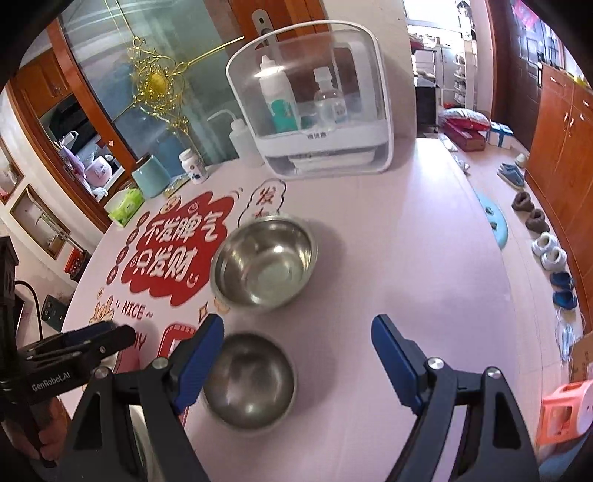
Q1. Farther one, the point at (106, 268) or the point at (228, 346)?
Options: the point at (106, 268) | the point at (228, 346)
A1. the point at (106, 268)

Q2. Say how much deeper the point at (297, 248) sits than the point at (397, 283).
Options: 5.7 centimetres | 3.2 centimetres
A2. 5.7 centimetres

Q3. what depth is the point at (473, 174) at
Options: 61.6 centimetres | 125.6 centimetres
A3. 125.6 centimetres

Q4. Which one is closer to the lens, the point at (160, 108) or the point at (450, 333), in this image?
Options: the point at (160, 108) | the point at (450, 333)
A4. the point at (450, 333)

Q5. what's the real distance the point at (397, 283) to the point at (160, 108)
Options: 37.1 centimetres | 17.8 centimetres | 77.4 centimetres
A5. 77.4 centimetres

